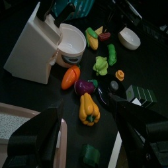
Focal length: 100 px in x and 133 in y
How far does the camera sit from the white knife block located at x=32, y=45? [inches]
8.4 inches
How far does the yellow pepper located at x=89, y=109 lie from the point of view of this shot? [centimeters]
23.8 centimeters
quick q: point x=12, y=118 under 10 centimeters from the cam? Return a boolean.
False
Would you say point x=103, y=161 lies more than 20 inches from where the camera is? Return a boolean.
False
